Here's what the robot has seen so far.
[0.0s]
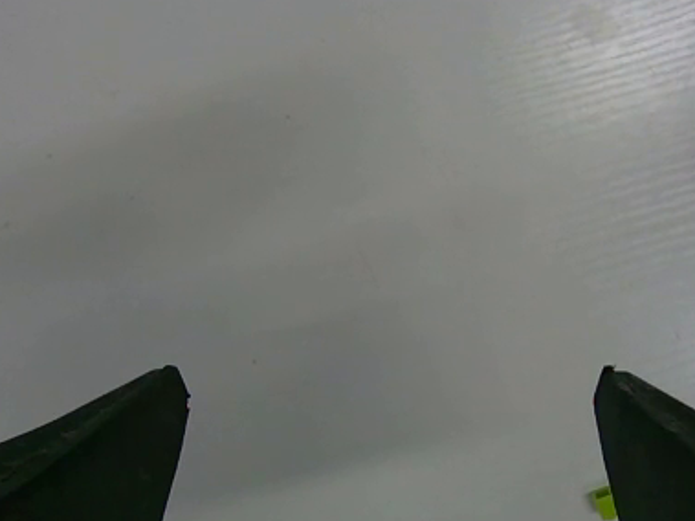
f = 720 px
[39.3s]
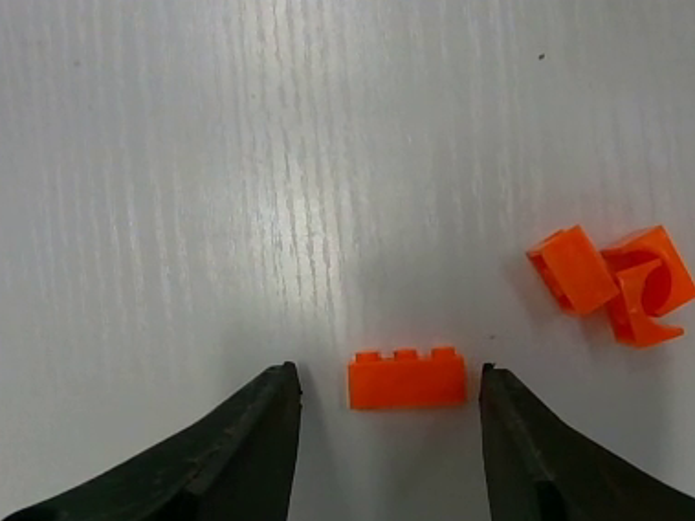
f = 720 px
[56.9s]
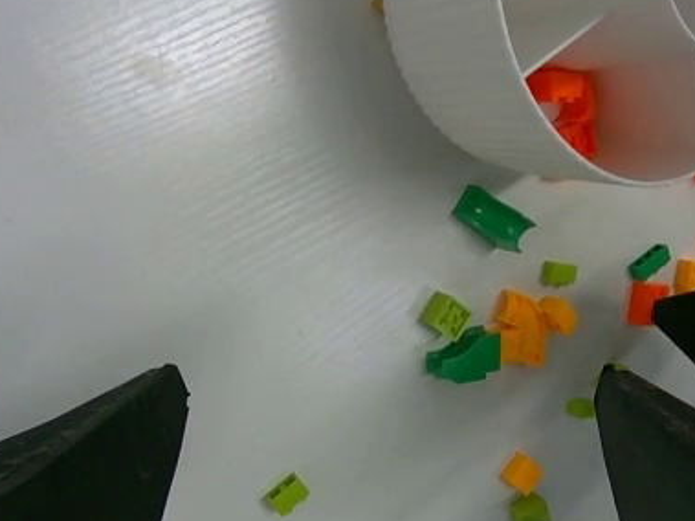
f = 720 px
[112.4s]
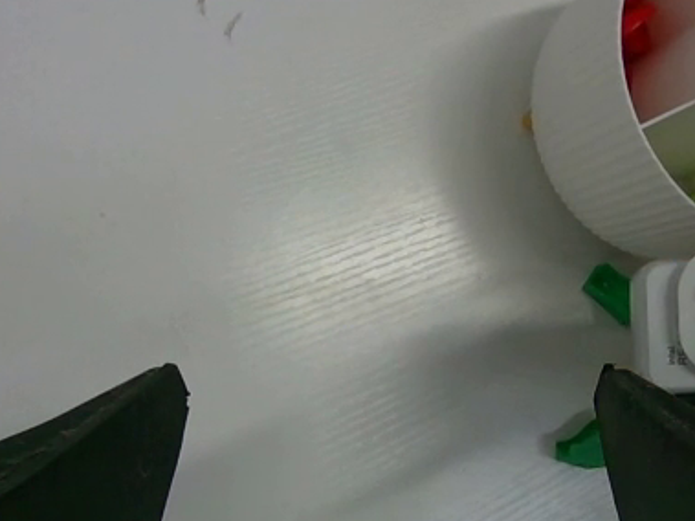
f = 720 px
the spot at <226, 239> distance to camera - 32 cm
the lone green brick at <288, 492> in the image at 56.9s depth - 31 cm
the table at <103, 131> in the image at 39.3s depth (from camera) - 16 cm
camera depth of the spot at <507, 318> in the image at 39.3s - 15 cm
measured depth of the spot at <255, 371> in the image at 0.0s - 28 cm
